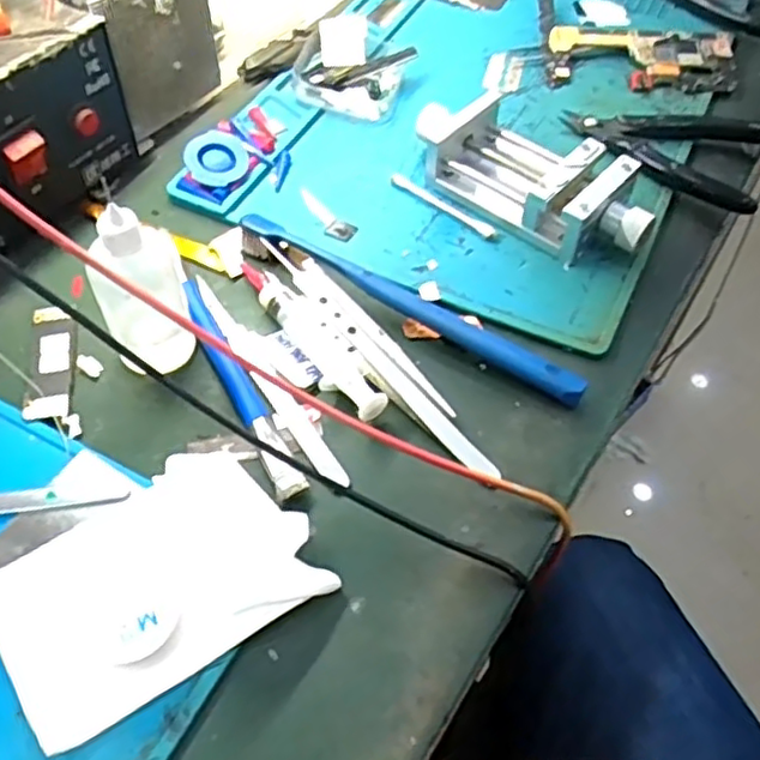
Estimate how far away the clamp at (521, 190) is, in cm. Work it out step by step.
Edges: (416, 119), (646, 236)
Actual size across the view ≈ 13.6 cm
Apparent size = √((646 - 416)² + (236 - 119)²) = 258 px
Focal length ≈ 760 px
Distance from the camera = focal length · actual size / apparent size = 760 · 13.6 / 258 = 40.1 cm
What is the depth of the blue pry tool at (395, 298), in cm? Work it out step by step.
Edges: (241, 222), (581, 394)
Actual size across the view ≈ 18.2 cm
Apparent size = √((581 - 241)² + (394 - 222)²) = 381 px
Distance from the camera = focal length · actual size / apparent size = 760 · 18.2 / 381 = 36.3 cm
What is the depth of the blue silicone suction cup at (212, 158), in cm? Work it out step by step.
Edges: (182, 158), (250, 158)
Actual size across the view ≈ 3.7 cm
Apparent size = 250 - 182 = 68 px
Distance from the camera = focal length · actual size / apparent size = 760 · 3.7 / 68 = 41.4 cm
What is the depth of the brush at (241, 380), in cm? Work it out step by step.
Edges: (187, 280), (295, 496)
Actual size across the view ≈ 10.7 cm
Apparent size = √((295 - 187)² + (496 - 280)²) = 241 px
Distance from the camera = focal length · actual size / apparent size = 760 · 10.7 / 241 = 33.7 cm
